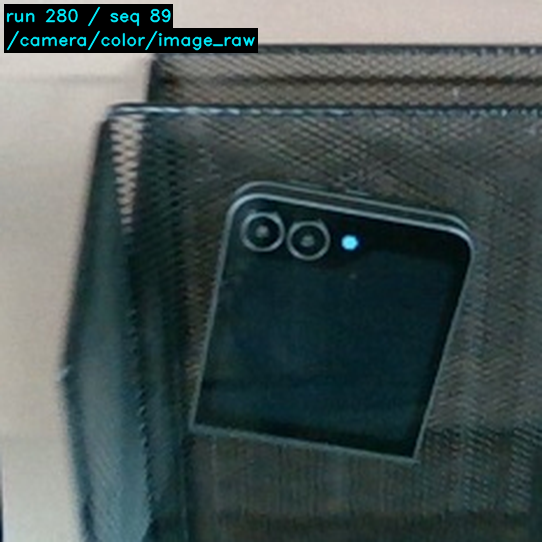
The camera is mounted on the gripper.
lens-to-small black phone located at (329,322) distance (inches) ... 10.5
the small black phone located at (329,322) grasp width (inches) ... 2.8
